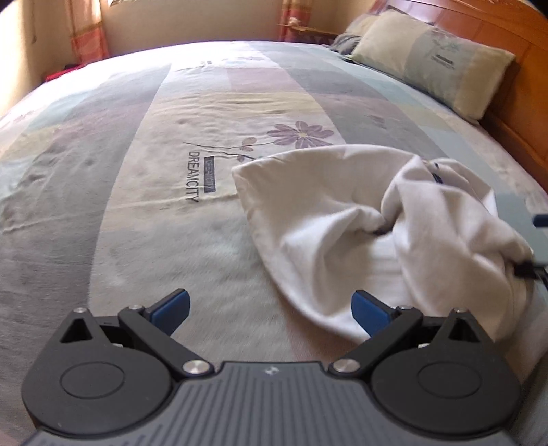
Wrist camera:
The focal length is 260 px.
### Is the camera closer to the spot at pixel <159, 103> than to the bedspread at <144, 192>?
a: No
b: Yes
a

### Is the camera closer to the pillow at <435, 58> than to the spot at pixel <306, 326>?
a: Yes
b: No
b

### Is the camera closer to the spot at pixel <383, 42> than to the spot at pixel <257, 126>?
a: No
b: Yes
a

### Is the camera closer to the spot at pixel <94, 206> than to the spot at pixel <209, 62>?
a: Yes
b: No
a

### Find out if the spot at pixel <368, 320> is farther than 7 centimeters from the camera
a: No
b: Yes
b

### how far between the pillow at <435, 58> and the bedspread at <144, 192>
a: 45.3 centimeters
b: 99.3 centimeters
b

